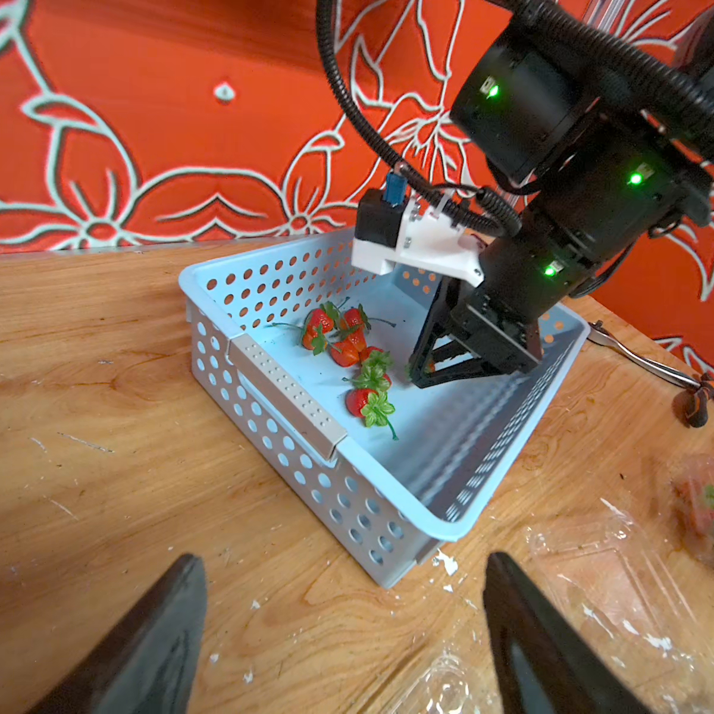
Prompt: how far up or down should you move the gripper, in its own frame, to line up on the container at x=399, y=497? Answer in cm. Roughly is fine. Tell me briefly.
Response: Move 5 cm down.

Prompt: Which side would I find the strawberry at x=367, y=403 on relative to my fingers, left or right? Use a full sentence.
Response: To reach the strawberry at x=367, y=403, the hand has to go right.

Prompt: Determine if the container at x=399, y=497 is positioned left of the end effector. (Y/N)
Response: N

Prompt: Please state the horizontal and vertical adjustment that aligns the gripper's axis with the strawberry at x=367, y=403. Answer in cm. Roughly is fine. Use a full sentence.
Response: It's 2 cm to the right and 9 cm down in the gripper's frame.

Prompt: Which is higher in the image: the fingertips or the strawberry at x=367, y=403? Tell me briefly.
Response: In the image, the strawberry at x=367, y=403 appears higher than the fingertips.

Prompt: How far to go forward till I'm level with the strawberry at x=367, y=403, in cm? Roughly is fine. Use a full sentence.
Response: The fingertips would draw even with the strawberry at x=367, y=403 after a forward move of 19 cm.

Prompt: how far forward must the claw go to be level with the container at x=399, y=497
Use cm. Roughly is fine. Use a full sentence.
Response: In the gripper's forward direction, the gap from the tips to the container at x=399, y=497 measures 7 cm.

